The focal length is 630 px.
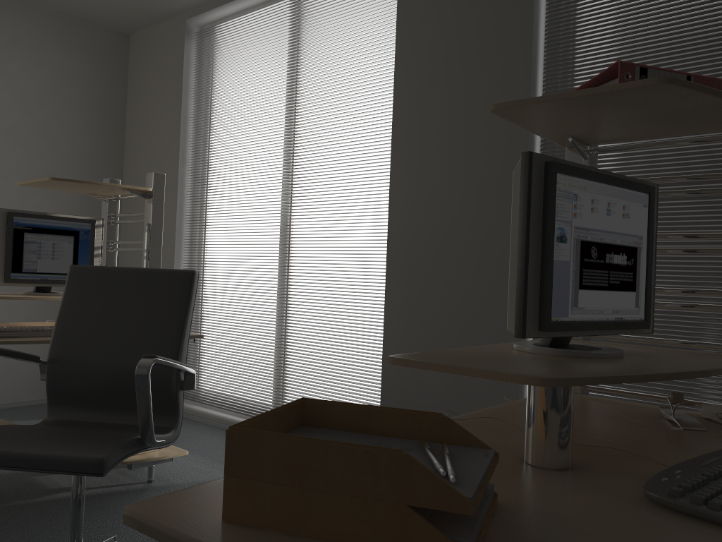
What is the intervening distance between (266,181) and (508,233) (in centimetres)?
183

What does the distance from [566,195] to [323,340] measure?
2591 mm

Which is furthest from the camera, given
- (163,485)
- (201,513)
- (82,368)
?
(163,485)

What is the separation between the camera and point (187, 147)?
4741 mm

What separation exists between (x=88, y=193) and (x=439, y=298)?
2062 millimetres

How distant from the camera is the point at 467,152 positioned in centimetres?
309

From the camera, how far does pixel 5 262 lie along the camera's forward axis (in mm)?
3031

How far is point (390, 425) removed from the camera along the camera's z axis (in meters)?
0.93

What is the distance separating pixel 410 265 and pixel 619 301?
6.15 feet

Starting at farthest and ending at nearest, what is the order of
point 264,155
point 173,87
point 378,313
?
point 173,87 → point 264,155 → point 378,313

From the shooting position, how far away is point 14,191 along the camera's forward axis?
4553 millimetres

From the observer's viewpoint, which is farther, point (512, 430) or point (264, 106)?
point (264, 106)

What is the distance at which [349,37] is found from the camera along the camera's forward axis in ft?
12.3

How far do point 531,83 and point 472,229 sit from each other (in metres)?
0.73

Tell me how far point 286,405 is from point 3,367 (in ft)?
14.4

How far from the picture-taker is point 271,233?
4261 millimetres

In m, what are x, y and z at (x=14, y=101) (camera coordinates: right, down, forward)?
(-2.52, -1.23, 4.54)

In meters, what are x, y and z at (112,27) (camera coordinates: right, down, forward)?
(-2.01, -1.97, 5.06)

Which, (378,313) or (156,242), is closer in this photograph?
(156,242)

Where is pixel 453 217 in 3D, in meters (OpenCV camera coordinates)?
(0.46, -0.27, 3.12)

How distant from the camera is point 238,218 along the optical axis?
4.30 meters

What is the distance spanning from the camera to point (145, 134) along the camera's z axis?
4998 millimetres

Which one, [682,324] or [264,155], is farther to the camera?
[264,155]
